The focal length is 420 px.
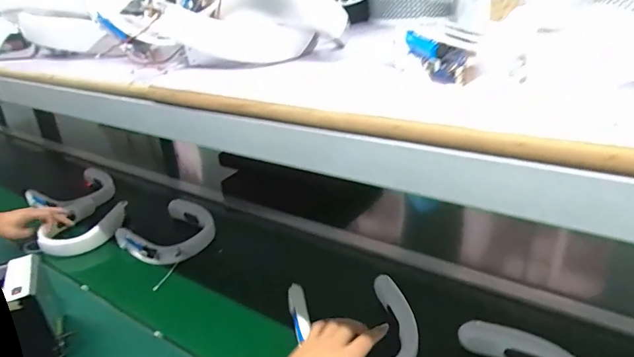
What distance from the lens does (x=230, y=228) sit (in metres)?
1.365

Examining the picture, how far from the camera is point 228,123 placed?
42.0 centimetres

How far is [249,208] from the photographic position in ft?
4.032

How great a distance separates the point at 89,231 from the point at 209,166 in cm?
43.4

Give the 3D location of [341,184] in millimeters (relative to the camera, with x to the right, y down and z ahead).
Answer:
(68, 16, 1178)

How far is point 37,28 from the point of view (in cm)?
70.9

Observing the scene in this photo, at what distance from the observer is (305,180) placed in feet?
3.871

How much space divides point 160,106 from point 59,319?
1.885 feet

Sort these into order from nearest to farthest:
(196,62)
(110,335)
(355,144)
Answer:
(355,144)
(196,62)
(110,335)

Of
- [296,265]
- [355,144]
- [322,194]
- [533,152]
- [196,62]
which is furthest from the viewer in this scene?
[296,265]

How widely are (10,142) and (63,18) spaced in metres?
1.536

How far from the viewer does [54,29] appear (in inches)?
27.55

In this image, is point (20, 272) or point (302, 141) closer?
point (302, 141)

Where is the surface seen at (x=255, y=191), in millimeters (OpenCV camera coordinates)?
(-184, 38, 1244)

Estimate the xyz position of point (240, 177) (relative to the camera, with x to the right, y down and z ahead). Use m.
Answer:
(-0.226, -0.003, 1.238)

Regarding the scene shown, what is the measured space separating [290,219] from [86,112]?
61.6cm

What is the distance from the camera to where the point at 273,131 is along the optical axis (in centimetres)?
39.0

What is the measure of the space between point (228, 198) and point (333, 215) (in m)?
0.322

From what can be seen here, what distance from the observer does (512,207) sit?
0.304 metres

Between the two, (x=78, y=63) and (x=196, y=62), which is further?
(x=78, y=63)

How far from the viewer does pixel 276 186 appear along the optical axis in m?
1.215

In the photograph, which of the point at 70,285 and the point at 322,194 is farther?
the point at 322,194

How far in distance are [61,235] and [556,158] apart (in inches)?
44.22
